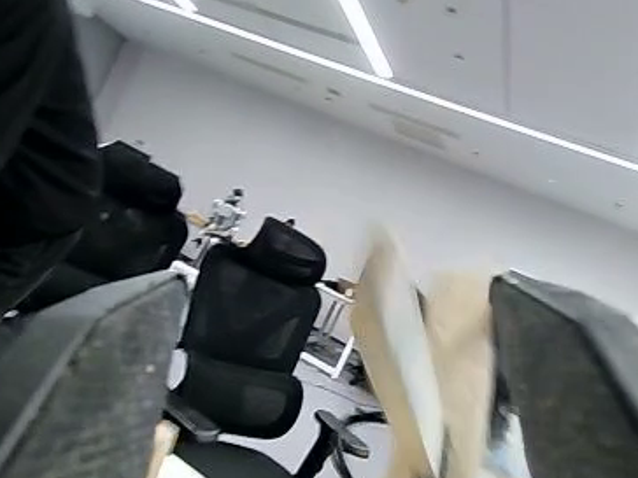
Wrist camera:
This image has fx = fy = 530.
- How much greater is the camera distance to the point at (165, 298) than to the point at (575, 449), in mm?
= 23
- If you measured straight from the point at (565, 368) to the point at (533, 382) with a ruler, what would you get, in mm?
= 10
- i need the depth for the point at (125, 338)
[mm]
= 75
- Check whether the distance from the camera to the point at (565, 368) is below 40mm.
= No
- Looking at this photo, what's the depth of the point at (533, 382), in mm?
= 79
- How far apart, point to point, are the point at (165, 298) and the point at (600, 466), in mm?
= 68
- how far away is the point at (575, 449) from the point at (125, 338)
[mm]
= 62
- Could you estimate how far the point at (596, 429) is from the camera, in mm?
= 63
